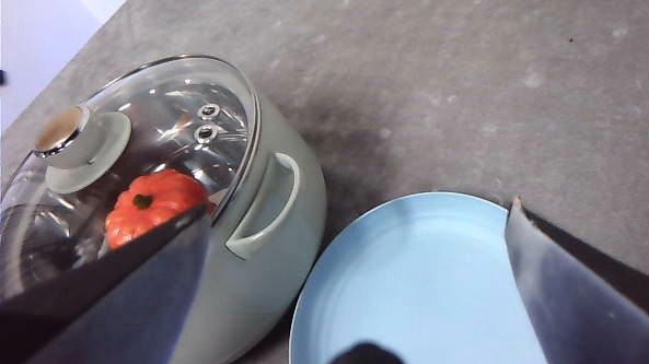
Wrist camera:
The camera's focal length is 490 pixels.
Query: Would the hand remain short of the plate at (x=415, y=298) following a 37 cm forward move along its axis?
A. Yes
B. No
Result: B
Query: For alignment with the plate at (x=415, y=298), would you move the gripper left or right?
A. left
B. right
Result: B
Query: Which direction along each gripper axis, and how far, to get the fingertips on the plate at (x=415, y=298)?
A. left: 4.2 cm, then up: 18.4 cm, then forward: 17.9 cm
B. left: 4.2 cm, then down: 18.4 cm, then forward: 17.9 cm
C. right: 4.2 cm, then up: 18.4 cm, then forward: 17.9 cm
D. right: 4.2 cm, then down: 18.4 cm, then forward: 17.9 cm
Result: D
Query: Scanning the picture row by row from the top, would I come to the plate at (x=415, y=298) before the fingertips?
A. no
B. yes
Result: A
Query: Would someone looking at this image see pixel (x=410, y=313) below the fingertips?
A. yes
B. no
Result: A
